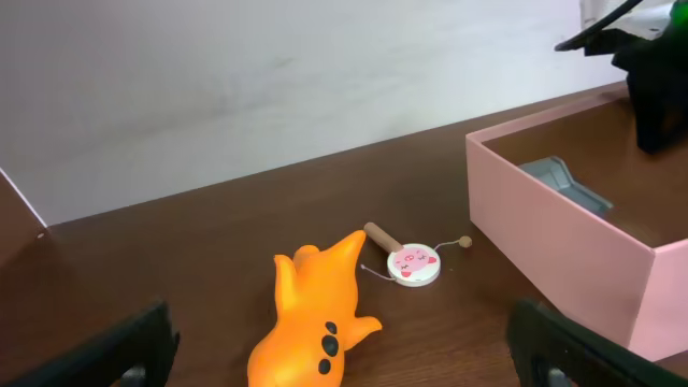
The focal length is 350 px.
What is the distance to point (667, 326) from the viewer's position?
0.198 meters

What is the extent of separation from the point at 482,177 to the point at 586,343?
0.879 feet

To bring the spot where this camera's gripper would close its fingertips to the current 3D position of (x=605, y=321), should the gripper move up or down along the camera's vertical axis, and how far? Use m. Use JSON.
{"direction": "down", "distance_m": 0.046}

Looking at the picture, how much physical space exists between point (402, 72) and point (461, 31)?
0.110 m

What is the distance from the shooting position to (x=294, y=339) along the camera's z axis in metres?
0.222

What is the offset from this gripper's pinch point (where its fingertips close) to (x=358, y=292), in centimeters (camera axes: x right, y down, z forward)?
(1.3, 5.8, 23.2)

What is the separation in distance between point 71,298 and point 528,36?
0.762m

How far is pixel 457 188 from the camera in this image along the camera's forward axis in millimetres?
435

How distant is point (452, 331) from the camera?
0.883 ft

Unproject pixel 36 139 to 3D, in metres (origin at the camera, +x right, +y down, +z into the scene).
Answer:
(-0.517, -0.092, 0.576)

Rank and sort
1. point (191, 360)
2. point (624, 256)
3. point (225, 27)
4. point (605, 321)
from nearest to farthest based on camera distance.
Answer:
point (624, 256) → point (605, 321) → point (191, 360) → point (225, 27)

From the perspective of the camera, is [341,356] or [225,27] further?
[225,27]

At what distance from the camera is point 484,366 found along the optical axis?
0.240 meters

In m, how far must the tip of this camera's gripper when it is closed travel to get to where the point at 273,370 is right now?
0.137

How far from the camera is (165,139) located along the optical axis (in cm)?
59.2

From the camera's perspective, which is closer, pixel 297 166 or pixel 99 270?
pixel 99 270

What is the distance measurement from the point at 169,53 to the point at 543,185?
0.544 meters

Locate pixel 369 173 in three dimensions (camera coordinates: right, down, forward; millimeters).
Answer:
(35, -31, 526)

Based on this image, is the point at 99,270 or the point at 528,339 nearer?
the point at 528,339

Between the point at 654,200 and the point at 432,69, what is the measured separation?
1.175 ft

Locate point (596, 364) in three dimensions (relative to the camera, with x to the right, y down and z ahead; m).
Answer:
(0.046, 0.031, 0.063)

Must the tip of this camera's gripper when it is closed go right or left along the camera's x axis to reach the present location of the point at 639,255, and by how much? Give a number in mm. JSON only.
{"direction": "right", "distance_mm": 153}

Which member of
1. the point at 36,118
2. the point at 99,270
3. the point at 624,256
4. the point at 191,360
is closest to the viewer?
the point at 624,256

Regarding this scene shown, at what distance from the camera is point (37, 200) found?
0.623 meters

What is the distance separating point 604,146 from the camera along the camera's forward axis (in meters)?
0.343

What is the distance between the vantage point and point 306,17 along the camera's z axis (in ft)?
1.722

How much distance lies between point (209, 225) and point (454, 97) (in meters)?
0.452
